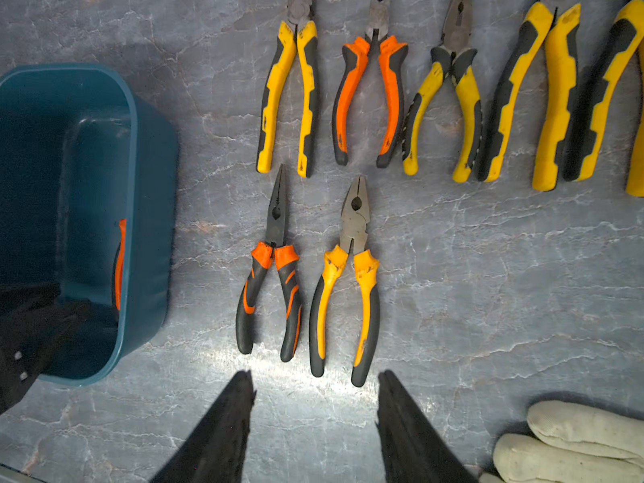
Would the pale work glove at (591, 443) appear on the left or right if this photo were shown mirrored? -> left
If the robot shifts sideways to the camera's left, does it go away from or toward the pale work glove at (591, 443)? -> away from
